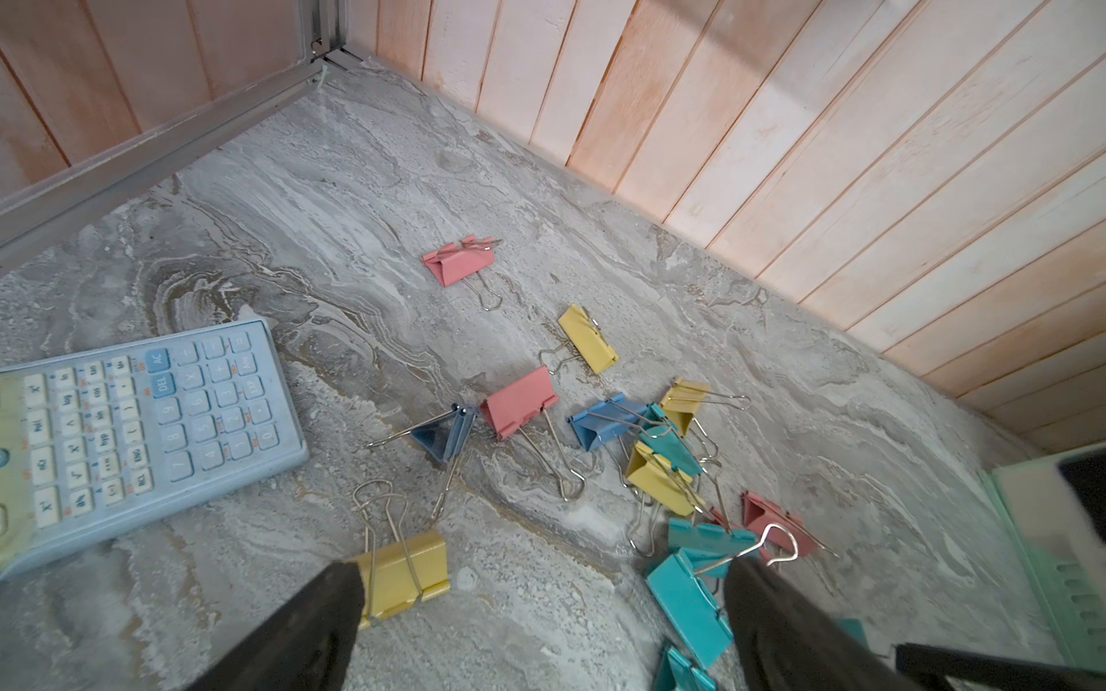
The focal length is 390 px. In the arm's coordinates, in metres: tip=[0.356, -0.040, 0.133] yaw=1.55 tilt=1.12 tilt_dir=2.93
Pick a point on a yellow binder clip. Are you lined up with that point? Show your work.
Yellow binder clip: at (407, 574)
Spot straight below the gripper: (453, 608)
Offset right in the picture ~ -0.024 m
Offset up in the picture ~ 0.010 m
Picture right, in the arm's axes = (cos(yaw), sin(yaw)) = (cos(1.55), sin(1.55)) = (0.021, 1.000)
Picture up, in the arm's axes = (-sin(yaw), cos(yaw)) = (-1.000, 0.021)
Move = offset right * picture right + offset up * picture up = -0.024 * (0.021, 1.000) + 0.010 * (-1.000, 0.021) = (-0.011, -0.024) m
Target = tip + move = (0.356, -0.040) + (-0.011, -0.024) = (0.345, -0.064) m
Length of the move = sqrt((-0.011)**2 + (-0.024)**2) = 0.026 m
Lined up (within 0.02 m)? 0.026 >= 0.02, so no
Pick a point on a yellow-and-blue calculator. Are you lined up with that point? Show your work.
Yellow-and-blue calculator: at (137, 432)
Spot straight below the gripper: (453, 608)
Offset right in the picture ~ -0.143 m
Offset up in the picture ~ 0.055 m
Picture right, in the arm's axes = (cos(yaw), sin(yaw)) = (cos(1.55), sin(1.55)) = (0.021, 1.000)
Picture up, in the arm's axes = (-sin(yaw), cos(yaw)) = (-1.000, 0.021)
Move = offset right * picture right + offset up * picture up = -0.143 * (0.021, 1.000) + 0.055 * (-1.000, 0.021) = (-0.058, -0.142) m
Target = tip + move = (0.356, -0.040) + (-0.058, -0.142) = (0.298, -0.182) m
Length of the move = sqrt((-0.058)**2 + (-0.142)**2) = 0.153 m
Lined up (within 0.02 m)? 0.153 >= 0.02, so no
